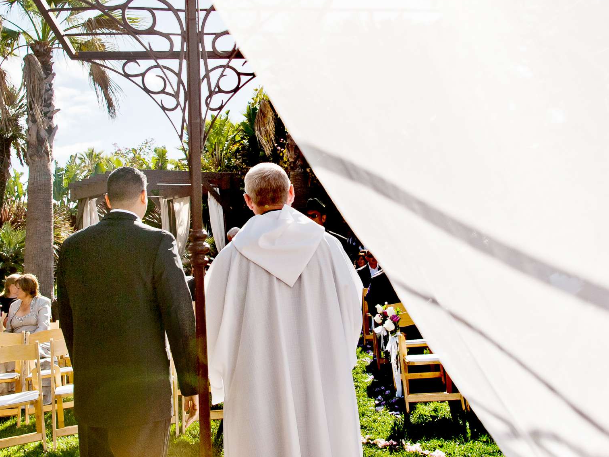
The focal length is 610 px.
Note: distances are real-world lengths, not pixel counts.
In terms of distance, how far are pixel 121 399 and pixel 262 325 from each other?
0.81m

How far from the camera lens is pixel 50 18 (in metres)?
4.26

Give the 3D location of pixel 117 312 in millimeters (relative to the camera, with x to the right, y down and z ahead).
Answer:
(-945, 421, 3043)

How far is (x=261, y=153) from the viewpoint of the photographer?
17.6 metres

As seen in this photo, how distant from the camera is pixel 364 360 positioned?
31.8ft

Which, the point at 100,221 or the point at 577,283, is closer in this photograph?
the point at 577,283

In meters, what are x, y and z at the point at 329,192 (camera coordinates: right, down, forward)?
(0.03, -0.05, 0.86)

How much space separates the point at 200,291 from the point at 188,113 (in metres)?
0.94

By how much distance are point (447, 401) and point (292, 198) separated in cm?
420

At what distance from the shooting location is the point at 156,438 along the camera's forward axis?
10.3ft

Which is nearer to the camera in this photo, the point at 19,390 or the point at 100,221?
the point at 100,221

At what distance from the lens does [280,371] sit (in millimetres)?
3239

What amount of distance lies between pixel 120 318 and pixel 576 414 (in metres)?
2.68

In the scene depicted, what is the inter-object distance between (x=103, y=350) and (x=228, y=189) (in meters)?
13.0

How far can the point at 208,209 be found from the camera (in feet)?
52.7

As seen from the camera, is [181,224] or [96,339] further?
[181,224]

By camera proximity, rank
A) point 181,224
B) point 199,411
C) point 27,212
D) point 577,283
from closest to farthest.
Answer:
point 577,283 < point 199,411 < point 27,212 < point 181,224

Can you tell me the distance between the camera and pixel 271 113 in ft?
47.1

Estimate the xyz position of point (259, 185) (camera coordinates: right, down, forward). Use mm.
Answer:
(-260, -245, 3447)

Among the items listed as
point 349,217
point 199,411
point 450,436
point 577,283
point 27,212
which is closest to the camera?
point 577,283

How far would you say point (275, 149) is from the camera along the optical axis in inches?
626

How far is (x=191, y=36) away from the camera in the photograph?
3.17 meters

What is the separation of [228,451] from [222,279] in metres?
0.91
